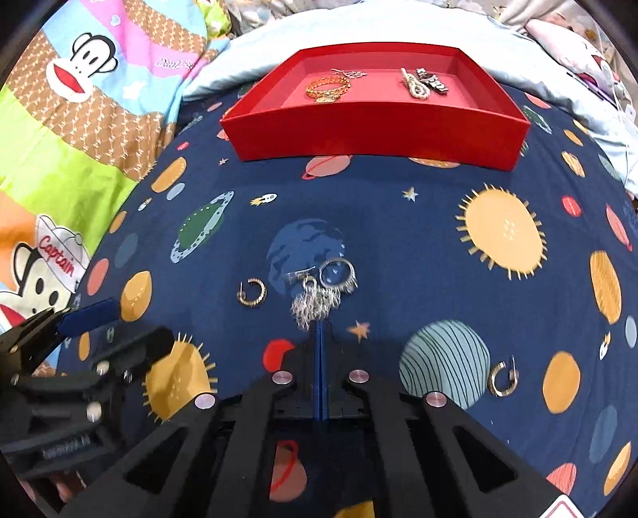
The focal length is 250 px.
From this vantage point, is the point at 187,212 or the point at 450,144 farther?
the point at 187,212

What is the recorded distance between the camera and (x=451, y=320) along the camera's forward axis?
112 millimetres

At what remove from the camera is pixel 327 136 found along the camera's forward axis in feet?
0.548

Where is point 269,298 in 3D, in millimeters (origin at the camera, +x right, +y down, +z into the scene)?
(-30, 18, 141)

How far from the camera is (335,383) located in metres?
0.074

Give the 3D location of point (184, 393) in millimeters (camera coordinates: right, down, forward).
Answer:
(-86, 79, 123)

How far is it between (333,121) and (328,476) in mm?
216

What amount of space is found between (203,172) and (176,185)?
0.124 ft

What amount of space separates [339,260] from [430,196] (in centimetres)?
7.6

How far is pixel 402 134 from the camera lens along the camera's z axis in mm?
149

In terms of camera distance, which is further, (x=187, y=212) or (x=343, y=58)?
(x=343, y=58)

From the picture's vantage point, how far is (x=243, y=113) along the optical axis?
7.49 inches

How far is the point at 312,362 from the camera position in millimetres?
84

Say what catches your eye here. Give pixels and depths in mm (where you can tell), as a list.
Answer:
- cartoon monkey blanket [80,132]
- pearly clip [415,86]: 212 mm
- navy bedspread [399,223]: 144 mm
- gold bracelet [327,88]

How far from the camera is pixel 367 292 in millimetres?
130

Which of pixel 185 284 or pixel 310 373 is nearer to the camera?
pixel 310 373

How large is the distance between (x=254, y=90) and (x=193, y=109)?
31.3cm

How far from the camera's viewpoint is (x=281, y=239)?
0.517ft
